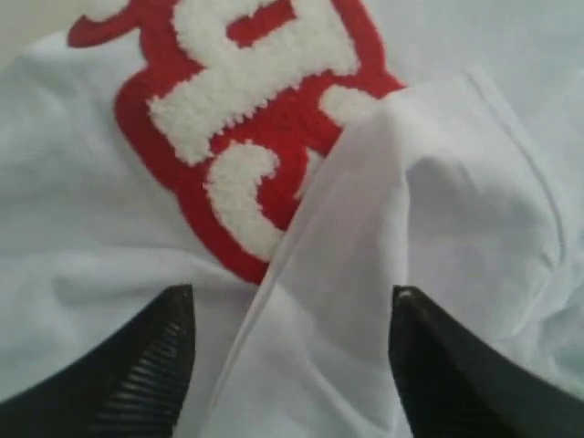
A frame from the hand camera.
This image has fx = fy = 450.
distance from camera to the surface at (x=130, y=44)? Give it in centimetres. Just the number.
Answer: 14.0
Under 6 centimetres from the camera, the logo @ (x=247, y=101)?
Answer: nope
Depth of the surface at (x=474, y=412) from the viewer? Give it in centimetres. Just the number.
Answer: 7.1
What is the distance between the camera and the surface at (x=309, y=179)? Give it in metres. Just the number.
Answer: 0.150
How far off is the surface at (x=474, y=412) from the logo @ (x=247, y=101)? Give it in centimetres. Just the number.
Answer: 10.3
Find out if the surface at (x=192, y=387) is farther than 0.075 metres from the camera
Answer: yep
